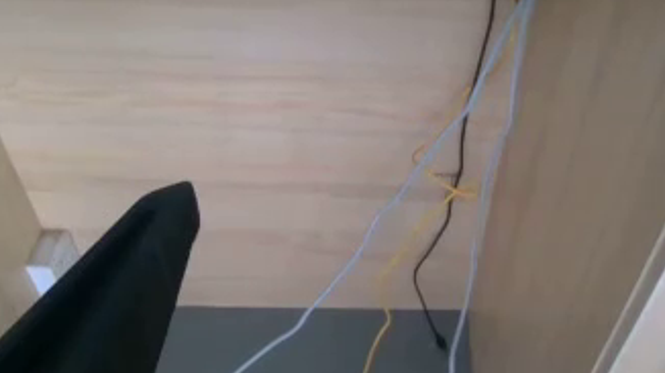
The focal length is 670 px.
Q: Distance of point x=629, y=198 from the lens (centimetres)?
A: 51.9
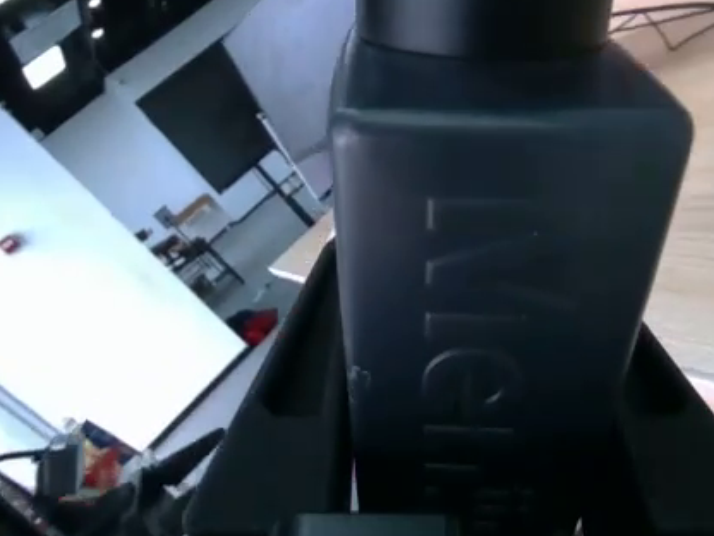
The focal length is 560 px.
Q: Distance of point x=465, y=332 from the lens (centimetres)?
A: 6.6
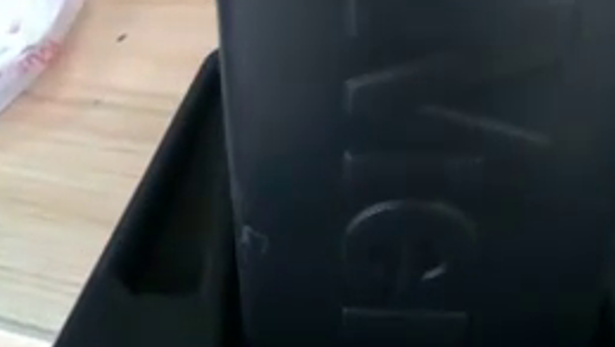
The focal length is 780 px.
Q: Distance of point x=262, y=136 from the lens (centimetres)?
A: 6.6
